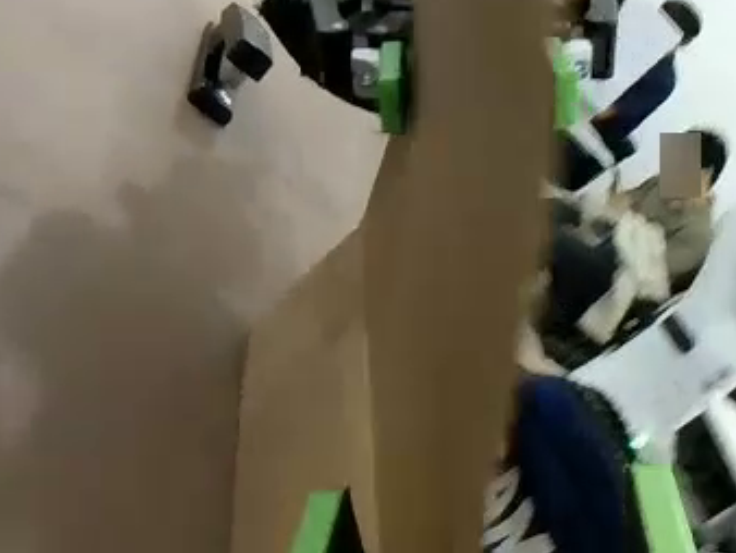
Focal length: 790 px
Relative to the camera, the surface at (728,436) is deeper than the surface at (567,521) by 0.865 meters.
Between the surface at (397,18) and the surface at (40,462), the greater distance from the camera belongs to the surface at (397,18).
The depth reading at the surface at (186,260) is 0.387 meters.
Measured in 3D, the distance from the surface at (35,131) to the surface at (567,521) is 0.300 meters.
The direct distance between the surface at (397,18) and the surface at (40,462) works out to 0.217 meters.
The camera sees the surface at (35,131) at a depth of 0.354 meters.
